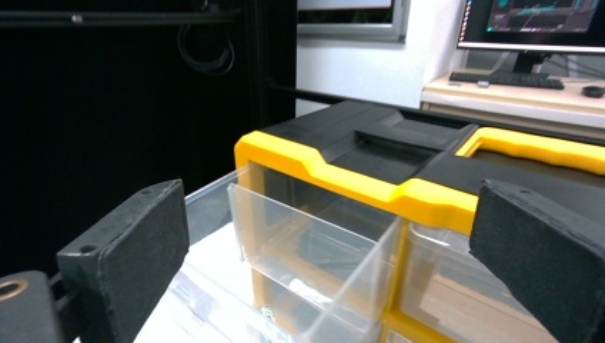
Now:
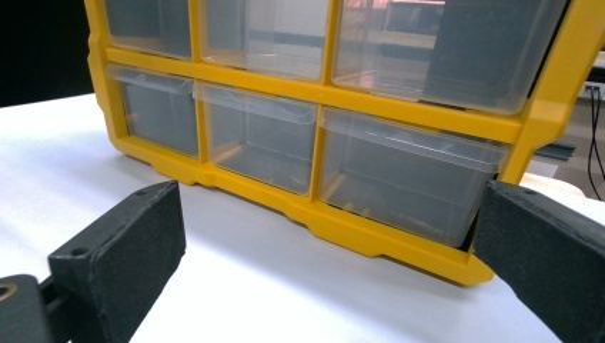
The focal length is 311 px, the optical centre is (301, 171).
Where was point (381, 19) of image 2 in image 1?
out of view
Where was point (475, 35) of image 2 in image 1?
out of view
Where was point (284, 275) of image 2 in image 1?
out of view
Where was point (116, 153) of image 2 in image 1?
out of view
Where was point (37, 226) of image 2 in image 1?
out of view
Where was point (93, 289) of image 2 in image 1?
on the gripper
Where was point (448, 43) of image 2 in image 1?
out of view
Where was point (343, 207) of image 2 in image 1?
out of view
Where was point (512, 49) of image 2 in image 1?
out of view
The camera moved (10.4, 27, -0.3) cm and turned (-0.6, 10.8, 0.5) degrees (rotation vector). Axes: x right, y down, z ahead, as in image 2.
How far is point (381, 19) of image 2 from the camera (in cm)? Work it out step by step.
Match in image 1: out of view, so can't triangulate
Depth ~ 18.7 cm
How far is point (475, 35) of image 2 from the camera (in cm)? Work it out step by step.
Match in image 1: out of view, so can't triangulate
Depth ~ 16.7 cm
